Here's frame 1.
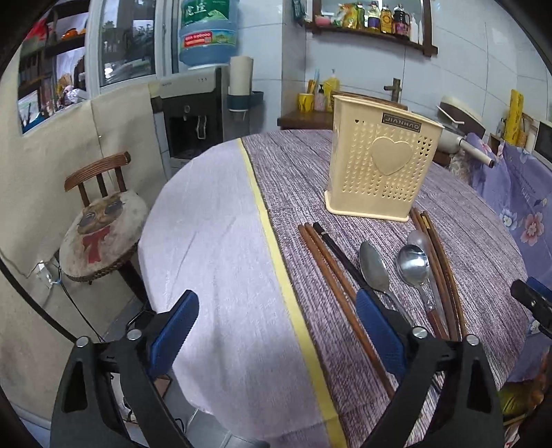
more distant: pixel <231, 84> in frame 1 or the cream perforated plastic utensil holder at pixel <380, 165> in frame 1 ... Pixel <231, 84> in frame 1
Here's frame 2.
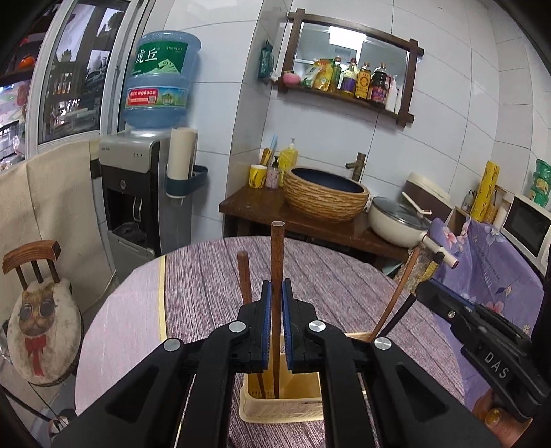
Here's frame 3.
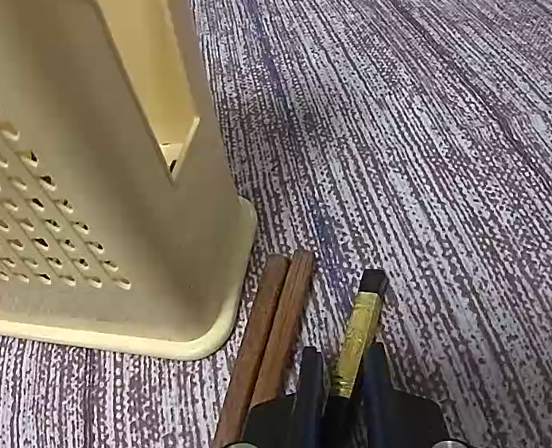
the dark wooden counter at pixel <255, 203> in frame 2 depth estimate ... 0.869 m
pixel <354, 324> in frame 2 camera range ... 0.395 m
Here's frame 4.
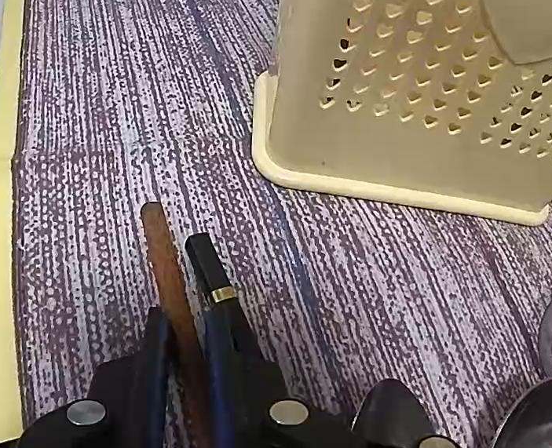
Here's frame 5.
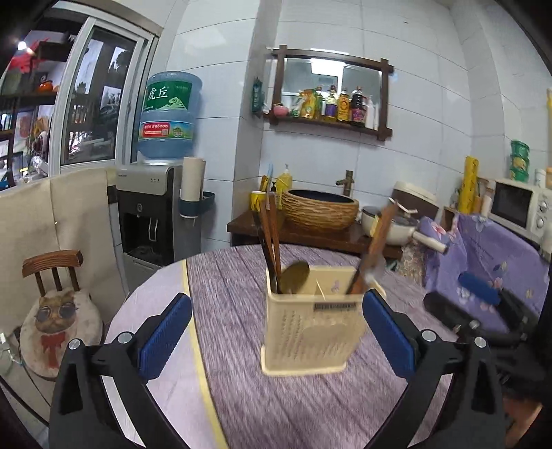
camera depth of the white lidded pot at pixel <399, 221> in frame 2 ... 0.688 m
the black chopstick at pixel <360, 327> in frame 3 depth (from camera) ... 0.130 m
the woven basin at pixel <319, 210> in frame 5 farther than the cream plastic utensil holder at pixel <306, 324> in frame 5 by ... 0.641 m
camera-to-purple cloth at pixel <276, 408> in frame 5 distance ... 0.206 m
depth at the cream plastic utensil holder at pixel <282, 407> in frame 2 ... 0.138 m
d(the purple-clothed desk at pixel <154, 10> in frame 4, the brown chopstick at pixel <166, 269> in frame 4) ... 0.146 m
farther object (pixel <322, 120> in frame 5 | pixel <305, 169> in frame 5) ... Pixel <305, 169> in frame 5
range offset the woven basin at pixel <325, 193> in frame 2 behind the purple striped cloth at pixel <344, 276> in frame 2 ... 0.199 m
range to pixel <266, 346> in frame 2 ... 0.072 m
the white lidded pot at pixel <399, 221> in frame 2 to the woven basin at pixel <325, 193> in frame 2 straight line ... 0.301 m
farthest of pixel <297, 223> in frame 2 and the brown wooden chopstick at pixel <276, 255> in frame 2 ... Pixel <297, 223> in frame 2
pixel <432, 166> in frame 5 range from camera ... 1.060 m
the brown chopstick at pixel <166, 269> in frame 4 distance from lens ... 0.139 m
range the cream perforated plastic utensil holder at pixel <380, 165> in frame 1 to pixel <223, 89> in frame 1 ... 0.717 m
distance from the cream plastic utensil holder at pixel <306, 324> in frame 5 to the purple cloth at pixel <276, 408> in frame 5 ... 0.130 m
